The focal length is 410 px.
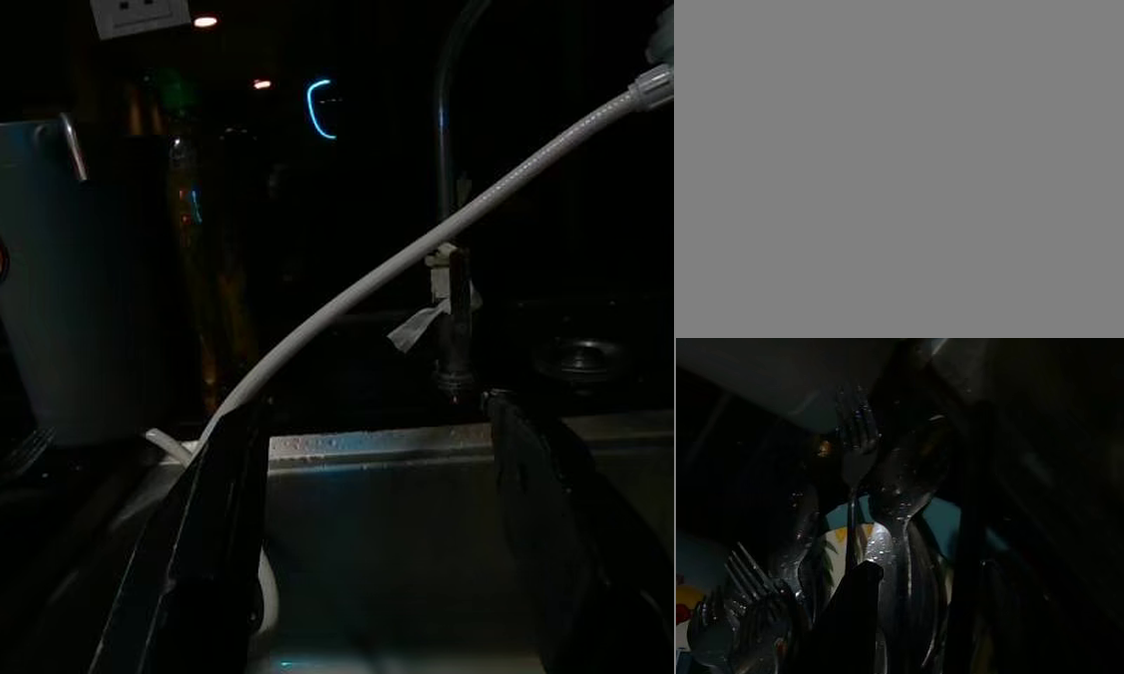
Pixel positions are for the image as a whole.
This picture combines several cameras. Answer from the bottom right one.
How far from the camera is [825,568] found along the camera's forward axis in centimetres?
18.5

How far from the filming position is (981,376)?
25.2 cm

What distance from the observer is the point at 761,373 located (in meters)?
0.25

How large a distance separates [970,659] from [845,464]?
0.374ft

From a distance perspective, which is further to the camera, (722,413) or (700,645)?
(722,413)

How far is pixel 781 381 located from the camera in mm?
253

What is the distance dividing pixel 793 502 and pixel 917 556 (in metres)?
0.10

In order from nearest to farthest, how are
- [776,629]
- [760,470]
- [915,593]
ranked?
[915,593] → [776,629] → [760,470]

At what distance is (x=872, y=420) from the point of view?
20.6 centimetres

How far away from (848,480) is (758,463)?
0.717ft

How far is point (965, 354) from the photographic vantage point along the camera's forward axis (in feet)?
0.87

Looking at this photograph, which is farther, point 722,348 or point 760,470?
point 760,470

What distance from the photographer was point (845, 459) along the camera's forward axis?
0.655 feet

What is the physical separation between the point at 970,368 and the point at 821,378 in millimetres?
94

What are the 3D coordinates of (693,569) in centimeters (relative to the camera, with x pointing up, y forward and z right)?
(-4.2, 27.1, -13.7)

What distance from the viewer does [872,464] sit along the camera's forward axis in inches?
7.34

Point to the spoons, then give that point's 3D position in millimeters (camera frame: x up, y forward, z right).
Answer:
[901, 498], at (3, 165, 1)

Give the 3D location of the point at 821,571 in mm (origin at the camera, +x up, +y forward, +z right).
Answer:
(-30, 186, -36)
